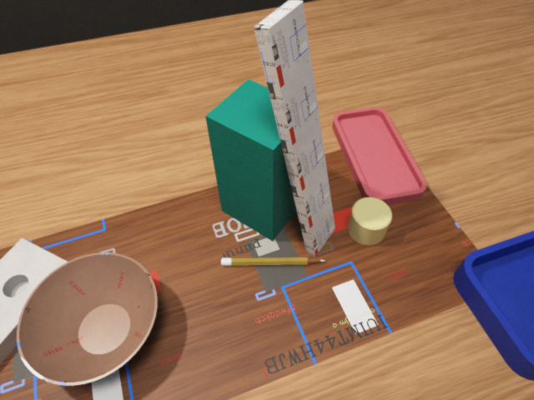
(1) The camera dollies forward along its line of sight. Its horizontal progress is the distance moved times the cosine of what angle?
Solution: 53 deg
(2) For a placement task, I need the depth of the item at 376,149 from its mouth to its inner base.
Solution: 0.9cm
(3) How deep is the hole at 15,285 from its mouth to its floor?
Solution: 1.5cm
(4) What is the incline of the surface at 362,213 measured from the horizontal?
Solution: 0 deg
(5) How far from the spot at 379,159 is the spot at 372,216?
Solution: 10.9cm
